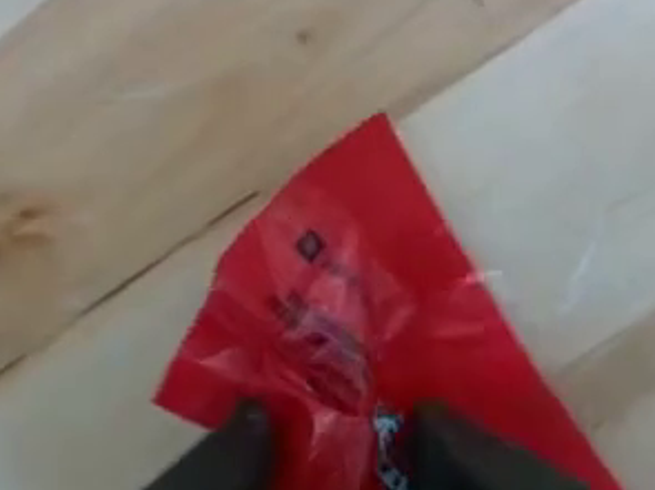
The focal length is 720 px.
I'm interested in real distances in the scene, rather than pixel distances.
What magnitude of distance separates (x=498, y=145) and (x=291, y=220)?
32 millimetres

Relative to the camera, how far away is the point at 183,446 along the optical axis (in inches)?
4.26

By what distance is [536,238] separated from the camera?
10.8cm

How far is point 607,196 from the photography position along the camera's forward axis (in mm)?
108

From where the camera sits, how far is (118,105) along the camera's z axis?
104mm

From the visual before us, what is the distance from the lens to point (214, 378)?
98mm

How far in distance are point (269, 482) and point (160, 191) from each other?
0.147ft

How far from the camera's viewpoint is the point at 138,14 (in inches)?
4.08

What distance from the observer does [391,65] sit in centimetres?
10.5

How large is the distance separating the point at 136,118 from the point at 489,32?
2.03 inches

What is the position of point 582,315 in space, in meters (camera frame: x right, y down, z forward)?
(0.038, 0.011, 0.109)

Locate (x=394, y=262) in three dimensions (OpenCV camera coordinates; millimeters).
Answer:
(9, 3, 99)

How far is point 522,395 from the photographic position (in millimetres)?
101

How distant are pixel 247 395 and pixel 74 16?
0.195 feet

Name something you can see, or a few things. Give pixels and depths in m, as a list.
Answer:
- red wrapper (360, 378): 0.098 m
